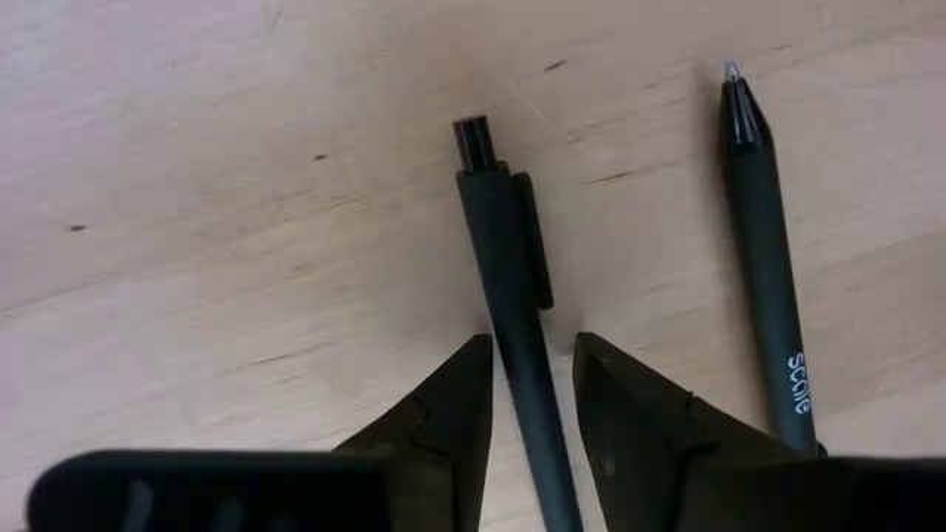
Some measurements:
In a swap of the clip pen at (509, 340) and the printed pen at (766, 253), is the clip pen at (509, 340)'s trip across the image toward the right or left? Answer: Right
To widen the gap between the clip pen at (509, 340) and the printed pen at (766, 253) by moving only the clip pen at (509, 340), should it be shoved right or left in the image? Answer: Left
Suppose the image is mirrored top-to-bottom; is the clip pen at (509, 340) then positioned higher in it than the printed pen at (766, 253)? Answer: Yes
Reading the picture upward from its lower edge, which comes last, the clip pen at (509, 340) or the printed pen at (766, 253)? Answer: The printed pen
